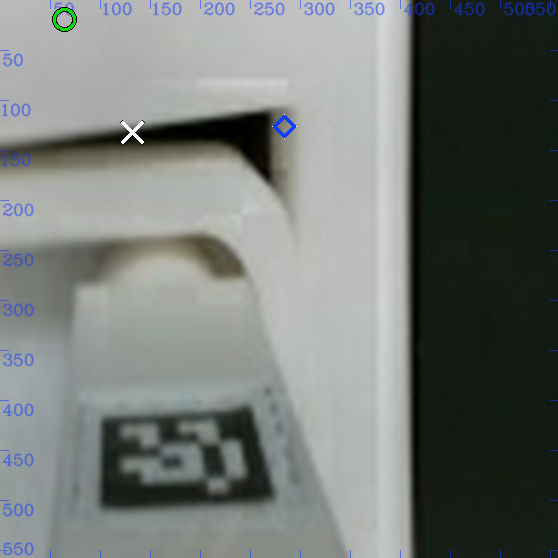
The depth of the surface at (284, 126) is 16.7 centimeters.
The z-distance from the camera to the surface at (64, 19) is 15.6 centimeters.
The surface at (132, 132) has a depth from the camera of 16.5 centimeters.
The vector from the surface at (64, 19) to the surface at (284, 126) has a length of 4.1 centimeters.
